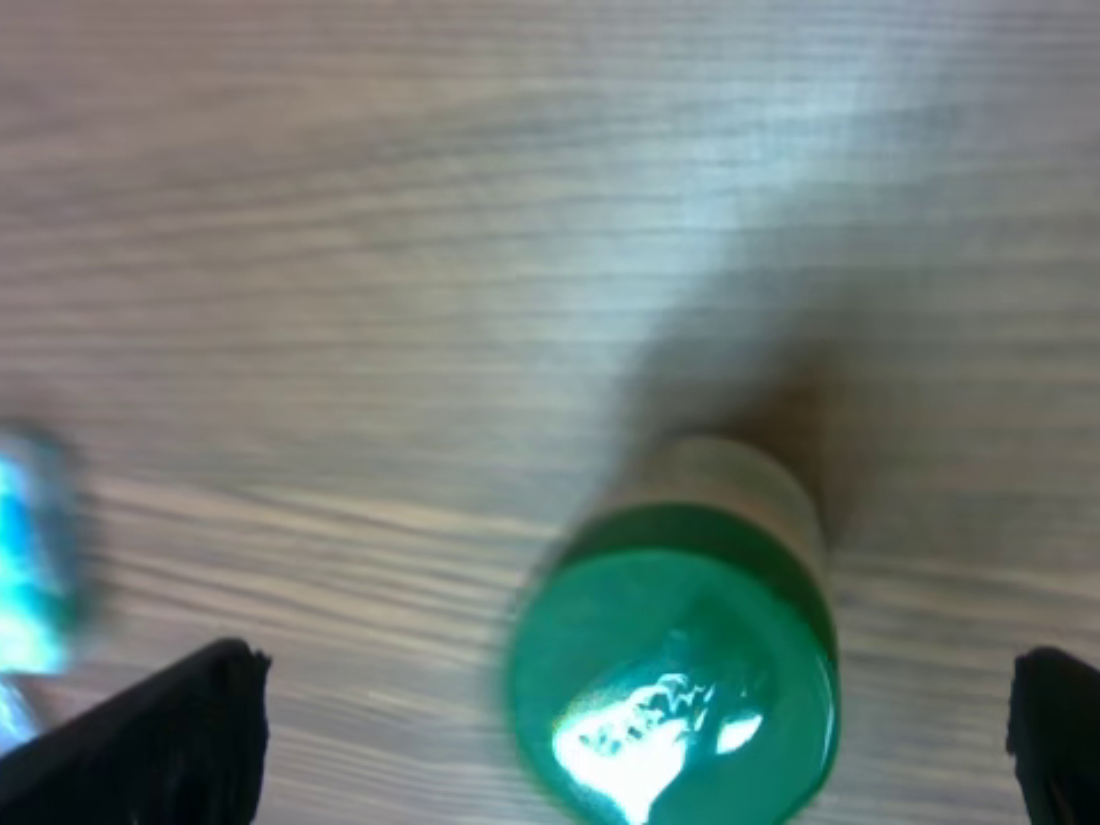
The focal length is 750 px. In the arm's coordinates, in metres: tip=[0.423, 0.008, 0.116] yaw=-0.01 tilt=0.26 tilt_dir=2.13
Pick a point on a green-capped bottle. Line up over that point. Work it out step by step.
Green-capped bottle: at (670, 674)
Going straight down, the gripper lands at: (678, 590)
Gap right in the image ≈ -0.001 m
Gap up in the image ≈ -0.013 m
Image right, in the arm's axes = (cos(yaw), sin(yaw)) = (cos(-0.01), sin(-0.01)) = (1.000, -0.010)
Image up, in the arm's axes = (-sin(yaw), cos(yaw)) = (0.010, 1.000)
Move = gap right × image right + gap up × image up = -0.001 × (1.000, -0.010) + (-0.013) × (0.010, 1.000) = (-0.001, -0.013) m
Target = tip + move = (0.423, 0.008) + (-0.001, -0.013) = (0.422, -0.005) m
Length of the move = √((-0.001)² + (-0.013)²) = 0.013 m
Lined up before the move (within 0.02 m)? 0.013 < 0.02, so yes
